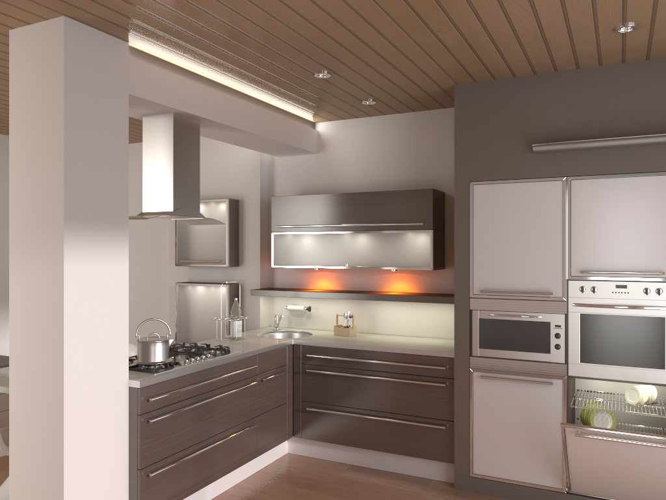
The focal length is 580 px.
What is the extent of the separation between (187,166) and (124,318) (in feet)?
3.47

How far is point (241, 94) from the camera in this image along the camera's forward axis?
4.04m

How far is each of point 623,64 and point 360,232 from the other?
2.08 metres

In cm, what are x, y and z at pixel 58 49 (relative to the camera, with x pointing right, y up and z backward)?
(-130, 95, -273)

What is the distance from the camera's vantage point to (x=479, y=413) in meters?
3.79

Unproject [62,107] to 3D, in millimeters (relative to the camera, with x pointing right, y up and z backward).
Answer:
(-1279, 671, -2723)

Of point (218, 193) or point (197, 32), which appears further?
point (218, 193)

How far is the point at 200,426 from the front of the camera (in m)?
3.48

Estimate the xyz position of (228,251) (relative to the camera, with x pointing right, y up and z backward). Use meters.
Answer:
(-0.91, -0.01, -5.05)

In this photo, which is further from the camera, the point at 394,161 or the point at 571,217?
the point at 394,161

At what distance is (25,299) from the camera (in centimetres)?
284

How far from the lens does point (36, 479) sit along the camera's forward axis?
280cm

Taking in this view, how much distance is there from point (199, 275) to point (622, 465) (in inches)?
146

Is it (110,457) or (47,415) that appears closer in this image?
(47,415)

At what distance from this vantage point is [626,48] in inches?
124

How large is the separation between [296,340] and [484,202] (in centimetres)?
176

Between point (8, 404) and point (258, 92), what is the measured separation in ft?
11.4

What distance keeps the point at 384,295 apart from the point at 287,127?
1514 mm

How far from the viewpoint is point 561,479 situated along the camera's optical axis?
3567 millimetres

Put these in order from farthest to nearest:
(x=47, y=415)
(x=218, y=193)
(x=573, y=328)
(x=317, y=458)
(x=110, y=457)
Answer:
(x=218, y=193)
(x=317, y=458)
(x=573, y=328)
(x=110, y=457)
(x=47, y=415)

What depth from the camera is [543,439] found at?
361 centimetres

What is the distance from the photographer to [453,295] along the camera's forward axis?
168 inches

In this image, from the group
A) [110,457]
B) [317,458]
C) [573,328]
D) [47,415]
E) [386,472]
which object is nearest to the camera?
[47,415]
